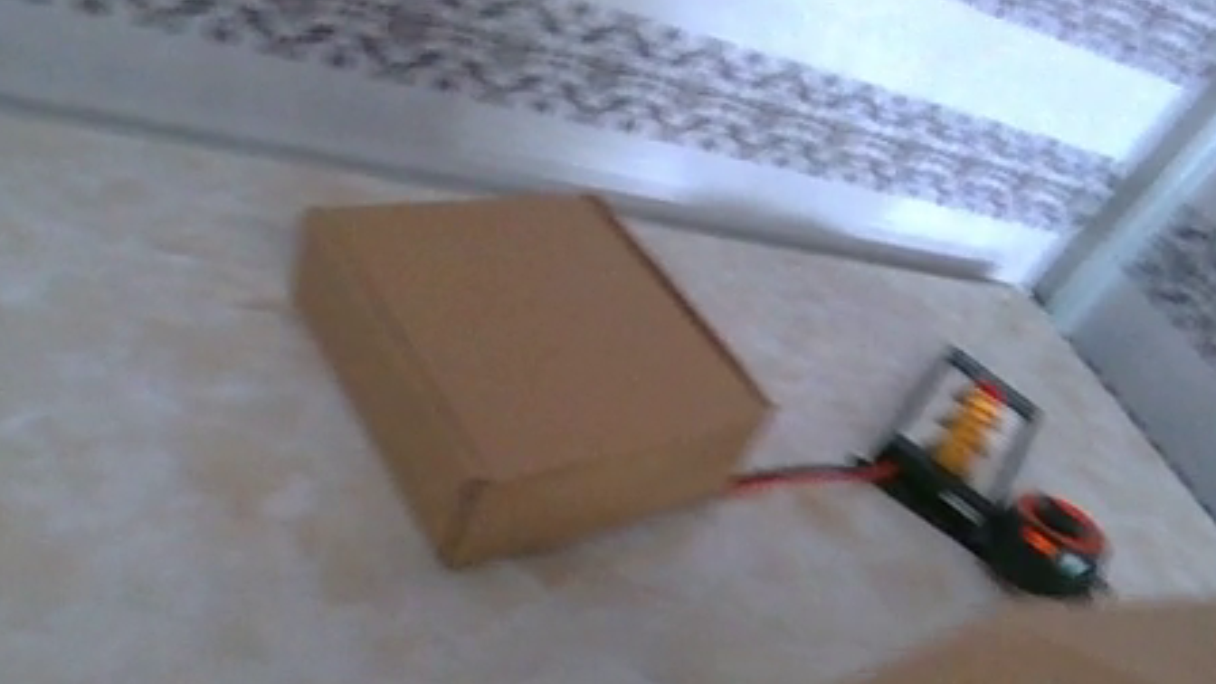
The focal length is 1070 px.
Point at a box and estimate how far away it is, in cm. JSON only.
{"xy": [544, 394], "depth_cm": 41.6}
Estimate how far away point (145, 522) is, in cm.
36.8
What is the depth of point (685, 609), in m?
0.444
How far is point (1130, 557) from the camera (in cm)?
61.3
